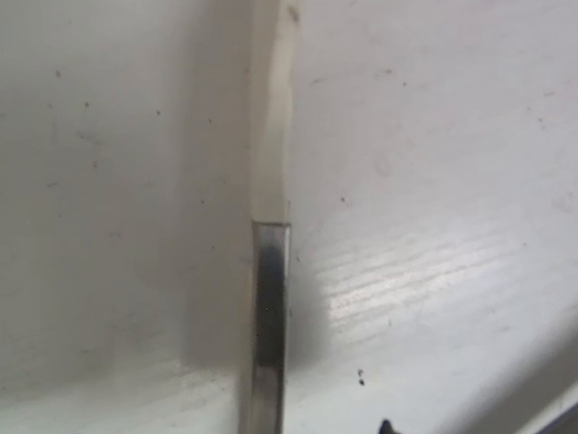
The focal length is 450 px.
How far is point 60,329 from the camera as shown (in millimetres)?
105

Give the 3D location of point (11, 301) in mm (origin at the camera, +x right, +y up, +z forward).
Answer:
(-67, -19, 101)

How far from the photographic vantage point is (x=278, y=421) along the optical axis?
0.370 feet

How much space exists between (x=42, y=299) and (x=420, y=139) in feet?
0.314

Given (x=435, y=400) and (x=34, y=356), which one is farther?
(x=435, y=400)

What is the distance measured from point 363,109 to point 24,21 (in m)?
0.074

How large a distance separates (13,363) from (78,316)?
2.1 cm

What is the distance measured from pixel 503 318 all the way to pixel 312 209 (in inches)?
2.24

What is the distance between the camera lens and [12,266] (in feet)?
0.325

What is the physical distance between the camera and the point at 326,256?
0.111 metres

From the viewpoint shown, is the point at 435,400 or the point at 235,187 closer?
the point at 235,187

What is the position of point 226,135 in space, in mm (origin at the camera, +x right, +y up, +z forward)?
(-15, 17, 99)

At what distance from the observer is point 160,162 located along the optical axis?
9.8cm

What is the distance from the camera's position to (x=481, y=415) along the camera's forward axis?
0.130 m

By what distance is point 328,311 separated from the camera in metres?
0.115

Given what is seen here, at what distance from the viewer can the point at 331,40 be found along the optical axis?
97 millimetres

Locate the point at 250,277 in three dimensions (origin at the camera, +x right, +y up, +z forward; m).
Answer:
(-0.010, -0.014, 0.110)

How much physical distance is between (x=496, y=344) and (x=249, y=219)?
0.072 metres

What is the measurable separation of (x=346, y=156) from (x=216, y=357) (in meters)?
0.058

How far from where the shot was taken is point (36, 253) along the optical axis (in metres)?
0.099
